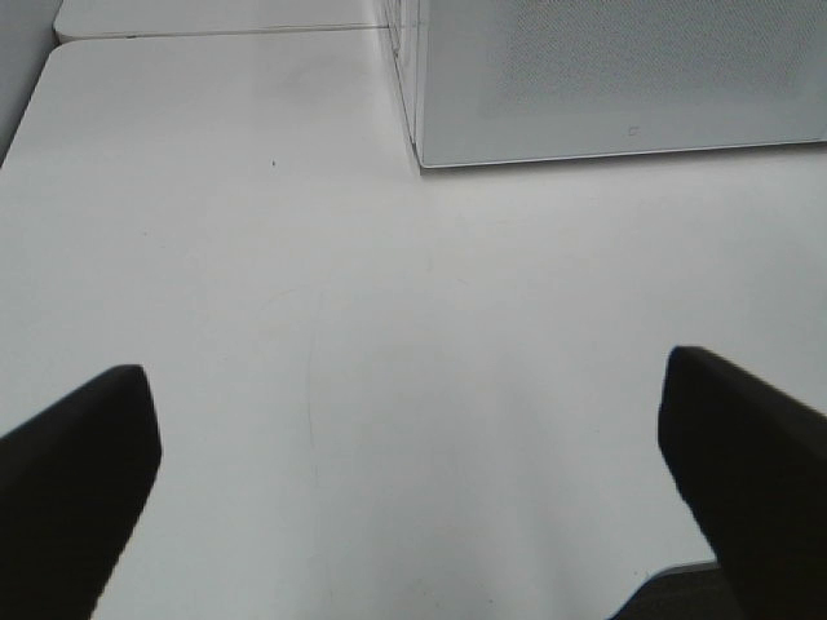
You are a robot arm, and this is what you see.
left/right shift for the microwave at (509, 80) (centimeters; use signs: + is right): 7.7
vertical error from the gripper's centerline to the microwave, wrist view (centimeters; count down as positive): -4.4
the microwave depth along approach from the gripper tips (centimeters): 38.6
